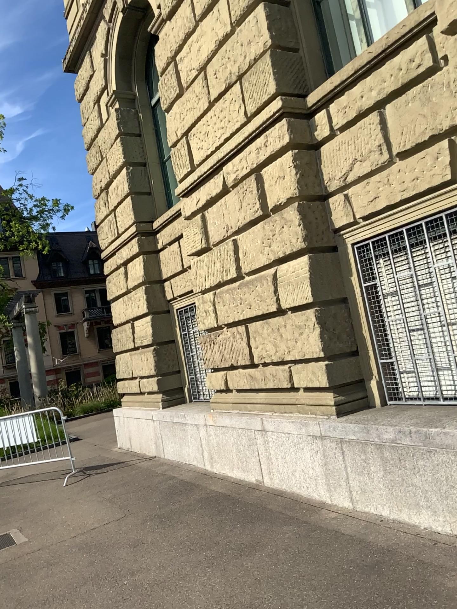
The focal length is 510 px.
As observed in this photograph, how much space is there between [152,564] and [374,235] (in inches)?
127

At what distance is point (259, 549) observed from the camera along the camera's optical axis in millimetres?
3771

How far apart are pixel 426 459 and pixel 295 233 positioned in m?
2.34

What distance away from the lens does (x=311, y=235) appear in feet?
15.8

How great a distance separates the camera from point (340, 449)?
4.32m

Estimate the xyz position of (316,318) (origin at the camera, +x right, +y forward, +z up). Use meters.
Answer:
(0.83, 4.75, -0.20)

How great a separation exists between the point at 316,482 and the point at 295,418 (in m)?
0.62

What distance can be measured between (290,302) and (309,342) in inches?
16.7

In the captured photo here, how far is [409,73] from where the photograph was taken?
3.95 meters

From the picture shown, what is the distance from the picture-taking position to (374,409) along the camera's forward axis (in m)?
4.62

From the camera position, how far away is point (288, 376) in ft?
16.2

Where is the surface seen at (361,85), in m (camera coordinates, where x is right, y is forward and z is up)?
(1.16, 4.39, 1.84)

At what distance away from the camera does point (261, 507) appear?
4570mm

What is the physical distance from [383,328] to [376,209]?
1.12 m

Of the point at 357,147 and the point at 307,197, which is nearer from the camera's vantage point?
the point at 357,147

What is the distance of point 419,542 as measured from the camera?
3457mm

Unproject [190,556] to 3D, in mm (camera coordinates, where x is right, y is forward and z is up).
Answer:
(-280, 3844, -1962)

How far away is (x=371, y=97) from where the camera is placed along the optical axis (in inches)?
169

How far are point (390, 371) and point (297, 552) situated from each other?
6.14 ft
